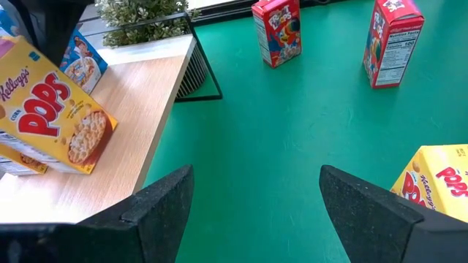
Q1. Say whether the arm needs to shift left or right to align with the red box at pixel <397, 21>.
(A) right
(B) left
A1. (A) right

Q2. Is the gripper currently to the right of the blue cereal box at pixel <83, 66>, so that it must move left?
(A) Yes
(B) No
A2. (A) Yes

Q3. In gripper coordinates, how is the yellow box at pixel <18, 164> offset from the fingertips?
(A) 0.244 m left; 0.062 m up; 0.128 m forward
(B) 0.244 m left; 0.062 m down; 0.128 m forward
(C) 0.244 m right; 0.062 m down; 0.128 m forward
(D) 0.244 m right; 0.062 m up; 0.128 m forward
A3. (B) 0.244 m left; 0.062 m down; 0.128 m forward

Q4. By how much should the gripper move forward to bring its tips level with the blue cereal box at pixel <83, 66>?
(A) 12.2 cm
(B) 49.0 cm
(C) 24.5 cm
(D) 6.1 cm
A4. (C) 24.5 cm

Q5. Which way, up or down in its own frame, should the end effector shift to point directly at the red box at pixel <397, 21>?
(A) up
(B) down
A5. (A) up

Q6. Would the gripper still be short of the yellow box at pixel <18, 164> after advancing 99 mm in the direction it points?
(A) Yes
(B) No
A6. (A) Yes

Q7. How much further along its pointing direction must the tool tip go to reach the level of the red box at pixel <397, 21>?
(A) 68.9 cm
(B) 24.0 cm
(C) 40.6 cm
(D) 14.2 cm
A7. (B) 24.0 cm

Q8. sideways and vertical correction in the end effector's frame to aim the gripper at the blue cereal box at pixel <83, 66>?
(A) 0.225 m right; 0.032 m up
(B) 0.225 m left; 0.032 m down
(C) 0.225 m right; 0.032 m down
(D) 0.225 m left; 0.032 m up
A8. (D) 0.225 m left; 0.032 m up

